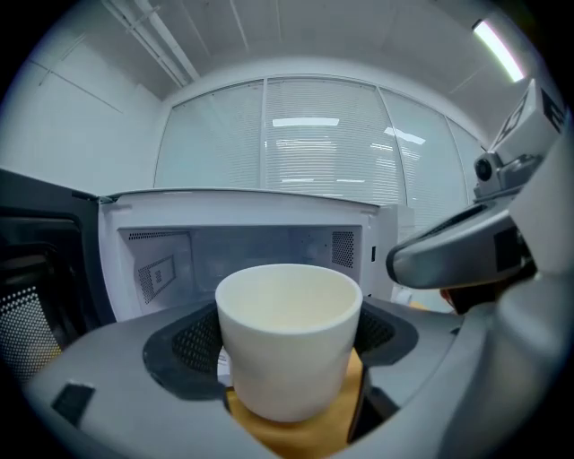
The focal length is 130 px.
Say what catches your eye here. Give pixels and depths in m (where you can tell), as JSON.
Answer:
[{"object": "ceiling strip", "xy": [498, 50]}, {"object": "cup", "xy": [290, 337], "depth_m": 0.047}]

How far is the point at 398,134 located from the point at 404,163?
0.291m

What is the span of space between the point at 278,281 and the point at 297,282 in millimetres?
17

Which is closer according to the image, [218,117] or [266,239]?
[266,239]

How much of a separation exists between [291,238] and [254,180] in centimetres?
71.7

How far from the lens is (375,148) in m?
0.879

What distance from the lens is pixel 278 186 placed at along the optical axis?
93.5cm

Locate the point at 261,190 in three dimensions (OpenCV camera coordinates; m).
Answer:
(-0.023, -0.037, 0.122)

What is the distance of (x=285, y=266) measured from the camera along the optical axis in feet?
0.394

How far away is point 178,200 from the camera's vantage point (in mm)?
98

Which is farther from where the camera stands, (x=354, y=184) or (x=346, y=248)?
(x=354, y=184)

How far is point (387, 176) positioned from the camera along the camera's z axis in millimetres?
880

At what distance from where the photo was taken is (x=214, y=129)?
37.58 inches

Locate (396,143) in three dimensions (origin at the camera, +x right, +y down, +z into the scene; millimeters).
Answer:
(952, -751, 858)

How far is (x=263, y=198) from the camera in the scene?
0.125 m

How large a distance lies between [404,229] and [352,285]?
0.167m

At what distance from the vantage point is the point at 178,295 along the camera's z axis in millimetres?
253

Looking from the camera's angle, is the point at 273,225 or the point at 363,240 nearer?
the point at 273,225
